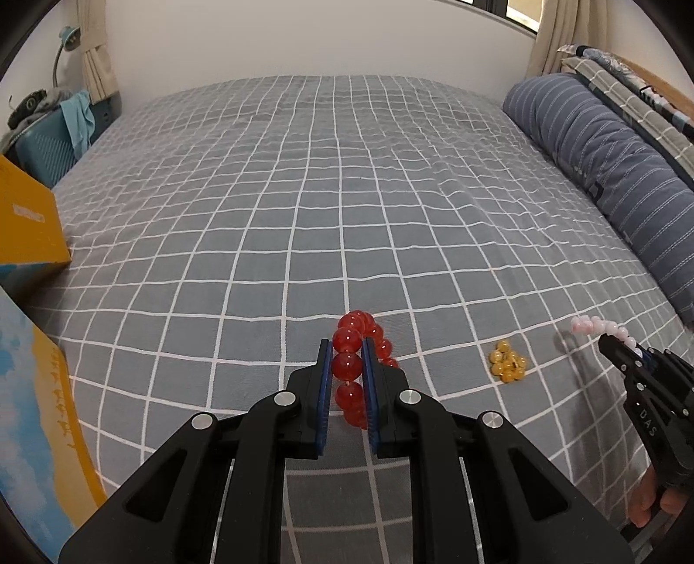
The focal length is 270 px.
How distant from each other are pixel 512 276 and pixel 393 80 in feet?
2.584

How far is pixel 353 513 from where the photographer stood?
0.353 feet

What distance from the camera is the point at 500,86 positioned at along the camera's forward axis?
71.9 cm

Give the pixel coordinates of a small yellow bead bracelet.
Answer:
[507, 363]

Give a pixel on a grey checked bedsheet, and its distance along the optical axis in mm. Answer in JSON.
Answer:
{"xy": [304, 194], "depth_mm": 317}

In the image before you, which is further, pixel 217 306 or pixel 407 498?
pixel 217 306

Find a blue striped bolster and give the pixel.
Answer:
(610, 164)

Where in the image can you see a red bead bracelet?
[353,367]

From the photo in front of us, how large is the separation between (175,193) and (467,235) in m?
0.402

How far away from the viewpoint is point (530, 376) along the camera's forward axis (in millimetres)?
166

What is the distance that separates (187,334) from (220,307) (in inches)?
1.41

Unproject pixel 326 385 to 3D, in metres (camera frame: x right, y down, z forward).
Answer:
(-0.007, 0.034, 0.084)

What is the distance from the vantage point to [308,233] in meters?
0.266

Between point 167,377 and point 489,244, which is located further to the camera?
point 489,244

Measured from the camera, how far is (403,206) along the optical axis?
0.310m

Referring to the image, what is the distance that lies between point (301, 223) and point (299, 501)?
0.814ft

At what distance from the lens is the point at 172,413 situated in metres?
0.135

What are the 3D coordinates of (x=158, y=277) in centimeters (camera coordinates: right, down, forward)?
(-18.2, -0.4, 21.2)

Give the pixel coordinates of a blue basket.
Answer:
[47,151]

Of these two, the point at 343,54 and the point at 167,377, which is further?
the point at 343,54

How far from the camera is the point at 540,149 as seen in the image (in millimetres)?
587

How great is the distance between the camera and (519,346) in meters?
0.184
